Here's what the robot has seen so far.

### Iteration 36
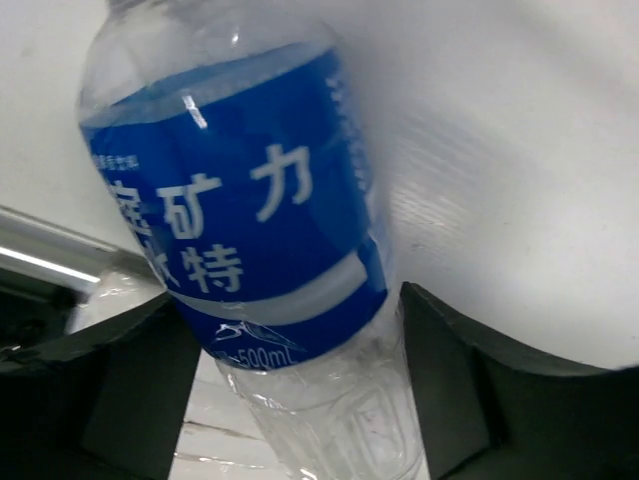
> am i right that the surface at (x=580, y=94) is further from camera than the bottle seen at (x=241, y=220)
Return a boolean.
True
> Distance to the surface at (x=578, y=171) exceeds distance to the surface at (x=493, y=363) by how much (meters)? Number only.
0.073
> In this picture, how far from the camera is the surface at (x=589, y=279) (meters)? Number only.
0.180
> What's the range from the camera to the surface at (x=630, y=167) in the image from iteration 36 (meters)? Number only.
0.145
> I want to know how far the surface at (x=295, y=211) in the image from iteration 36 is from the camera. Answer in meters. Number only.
0.083

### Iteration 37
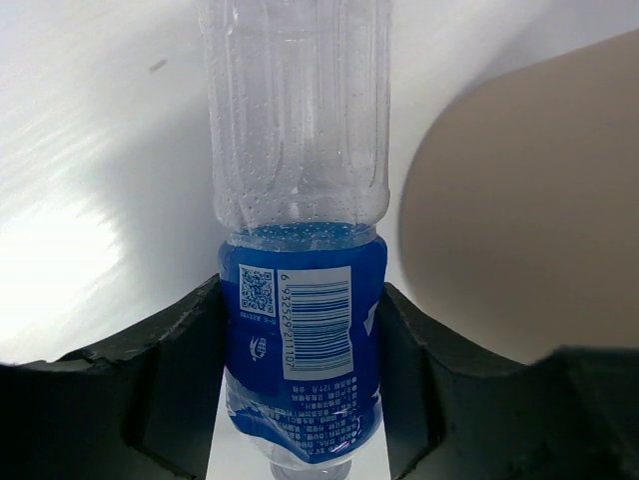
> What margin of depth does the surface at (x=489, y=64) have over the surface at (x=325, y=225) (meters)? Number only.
0.078
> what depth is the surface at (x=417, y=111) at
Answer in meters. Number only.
0.189
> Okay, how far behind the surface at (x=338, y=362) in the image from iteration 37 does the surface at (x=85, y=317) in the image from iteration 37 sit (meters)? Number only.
0.041
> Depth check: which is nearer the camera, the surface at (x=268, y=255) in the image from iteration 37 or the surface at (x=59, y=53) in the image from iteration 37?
surface at (x=268, y=255) in the image from iteration 37
